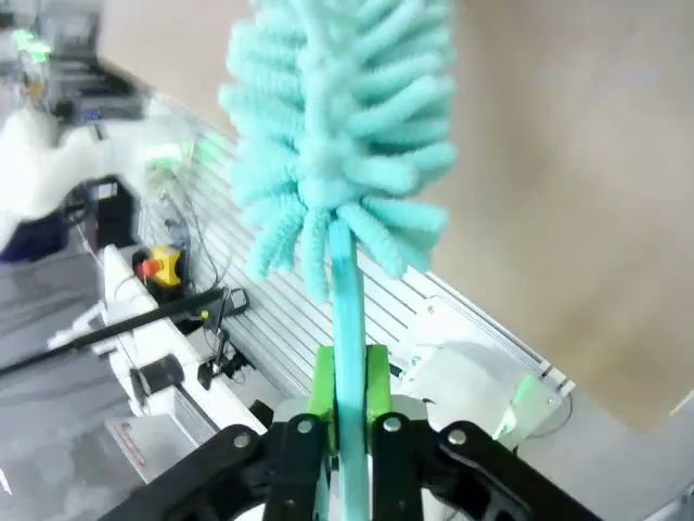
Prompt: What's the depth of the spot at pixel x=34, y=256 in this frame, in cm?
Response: approximately 229.5 cm

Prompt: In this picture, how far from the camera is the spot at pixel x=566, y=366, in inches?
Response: approximately 12.5 in

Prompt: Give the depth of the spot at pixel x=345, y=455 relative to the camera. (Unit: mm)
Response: approximately 117 mm

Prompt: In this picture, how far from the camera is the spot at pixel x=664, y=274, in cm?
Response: approximately 24.8 cm

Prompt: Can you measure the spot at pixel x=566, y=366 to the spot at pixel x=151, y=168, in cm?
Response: approximately 83.0 cm

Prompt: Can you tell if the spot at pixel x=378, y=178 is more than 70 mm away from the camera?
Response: yes

